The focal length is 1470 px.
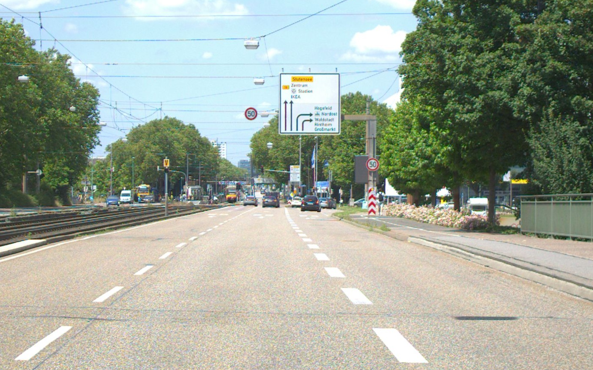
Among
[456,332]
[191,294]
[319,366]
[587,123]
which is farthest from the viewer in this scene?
[587,123]

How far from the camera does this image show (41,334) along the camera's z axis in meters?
14.8

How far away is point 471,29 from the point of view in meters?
47.1

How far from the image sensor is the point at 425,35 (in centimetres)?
5247

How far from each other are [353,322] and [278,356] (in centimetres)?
342

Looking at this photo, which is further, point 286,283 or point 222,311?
point 286,283

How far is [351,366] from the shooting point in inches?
503

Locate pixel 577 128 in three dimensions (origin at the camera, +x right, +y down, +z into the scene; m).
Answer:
(8.18, -1.64, 43.17)

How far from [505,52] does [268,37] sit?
873 inches

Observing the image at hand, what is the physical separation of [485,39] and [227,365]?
34.9 meters

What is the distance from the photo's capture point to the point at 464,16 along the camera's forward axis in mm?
50630

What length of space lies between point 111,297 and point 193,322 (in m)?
3.08

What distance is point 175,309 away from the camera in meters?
18.0

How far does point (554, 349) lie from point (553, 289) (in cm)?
836

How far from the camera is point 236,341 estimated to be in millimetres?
14365

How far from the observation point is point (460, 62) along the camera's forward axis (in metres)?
45.7

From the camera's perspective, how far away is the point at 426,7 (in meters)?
52.1

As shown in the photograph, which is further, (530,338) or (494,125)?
(494,125)

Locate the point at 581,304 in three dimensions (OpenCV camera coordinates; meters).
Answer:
(3.70, 1.55, 19.25)

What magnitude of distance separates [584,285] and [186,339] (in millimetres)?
8657

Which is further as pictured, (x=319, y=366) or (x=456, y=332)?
(x=456, y=332)

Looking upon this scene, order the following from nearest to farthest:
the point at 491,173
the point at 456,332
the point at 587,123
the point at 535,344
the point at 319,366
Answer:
the point at 319,366, the point at 535,344, the point at 456,332, the point at 587,123, the point at 491,173

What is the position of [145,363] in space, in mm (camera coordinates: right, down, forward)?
(-1296, 1528, 12614)
